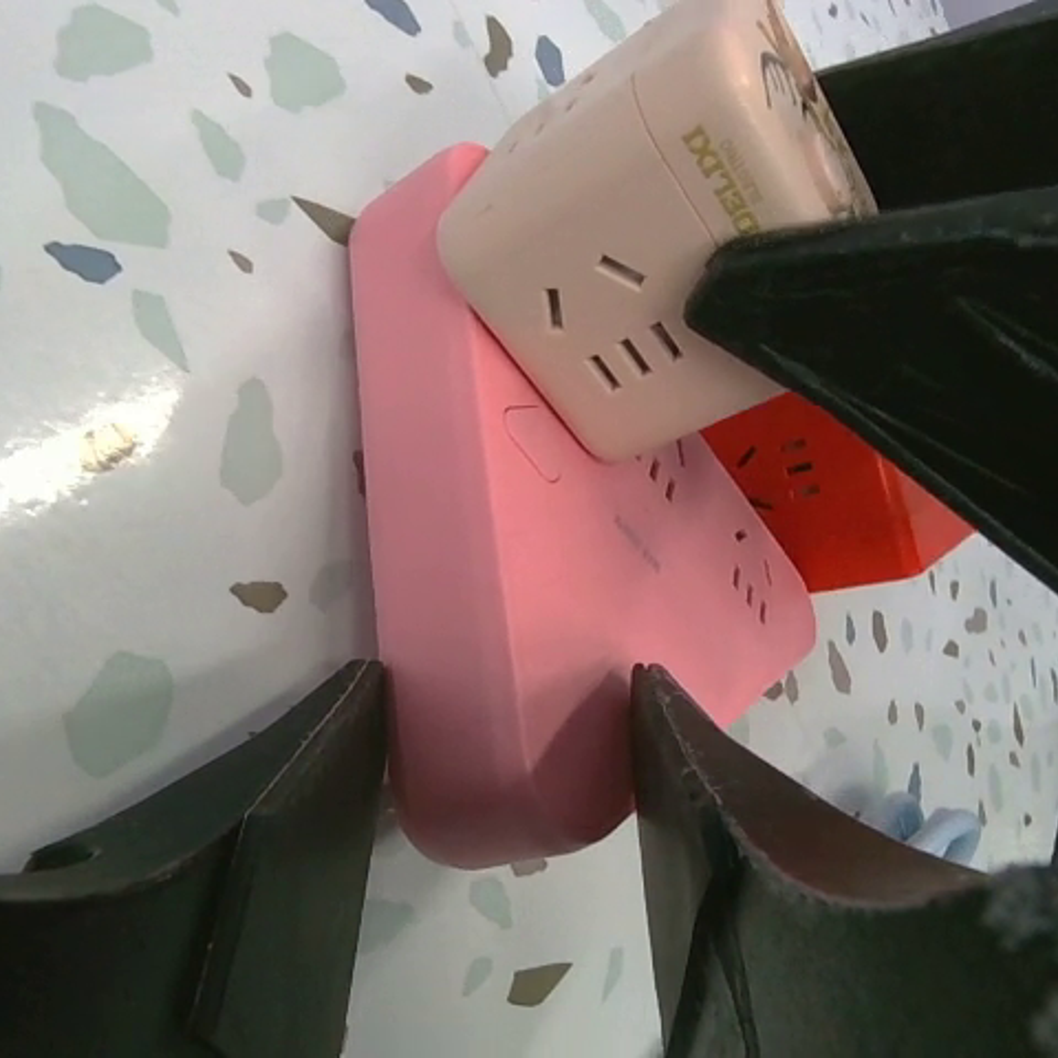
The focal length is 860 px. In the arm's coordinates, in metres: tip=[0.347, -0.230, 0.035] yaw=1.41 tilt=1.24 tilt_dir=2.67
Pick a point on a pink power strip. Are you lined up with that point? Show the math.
Pink power strip: at (538, 554)
Where the gripper would land, going straight down: (504, 677)
Error right in the picture ~ -0.003 m
Error up in the picture ~ 0.019 m
Picture right, in the arm's axes = (cos(yaw), sin(yaw)) = (cos(1.41), sin(1.41)) = (0.160, 0.987)
Picture up, in the arm's axes = (-sin(yaw), cos(yaw)) = (-0.987, 0.160)
Move = error right * picture right + error up * picture up = -0.003 * (0.160, 0.987) + 0.019 * (-0.987, 0.160) = (-0.019, 0.000) m
Target = tip + move = (0.347, -0.230) + (-0.019, 0.000) = (0.328, -0.230) m
Distance to move = sqrt((-0.019)**2 + 0.000**2) = 0.019 m
Lined up (within 0.02 m)? 0.019 < 0.02, so yes
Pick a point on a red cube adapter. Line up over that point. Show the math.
Red cube adapter: at (847, 497)
Where the gripper would land, going straight down: (504, 677)
Error right in the picture ~ 0.098 m
Error up in the picture ~ 0.051 m
Picture right, in the arm's axes = (cos(yaw), sin(yaw)) = (cos(1.41), sin(1.41)) = (0.160, 0.987)
Picture up, in the arm's axes = (-sin(yaw), cos(yaw)) = (-0.987, 0.160)
Move = error right * picture right + error up * picture up = 0.098 * (0.160, 0.987) + 0.051 * (-0.987, 0.160) = (-0.035, 0.105) m
Target = tip + move = (0.347, -0.230) + (-0.035, 0.105) = (0.312, -0.125) m
Distance to move = sqrt((-0.035)**2 + 0.105**2) = 0.111 m
Lined up before moving (within 0.02 m)? 0.111 >= 0.02, so no
